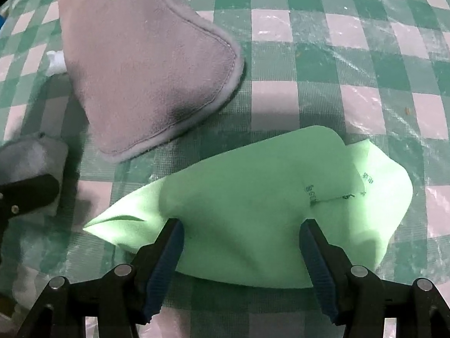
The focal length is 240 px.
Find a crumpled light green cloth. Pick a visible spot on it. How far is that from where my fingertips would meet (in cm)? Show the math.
Where the fingertips would meet: at (244, 230), depth ≈ 12.9 cm
Crumpled light green cloth: at (272, 208), depth ≈ 11.7 cm
Forward = object depth - fingertip depth = 11.7 - 12.9 = -1.2 cm
Right of the fingertips ≈ 1.4 cm
Down from the fingertips ≈ -1.5 cm
Total distance = √(forward² + right² + down²) = √((-1.2)² + 1.4² + (-1.5)²) = 2.4 cm
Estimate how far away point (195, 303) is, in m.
0.110
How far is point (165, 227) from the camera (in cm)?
10.2
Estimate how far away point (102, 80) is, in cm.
11.7
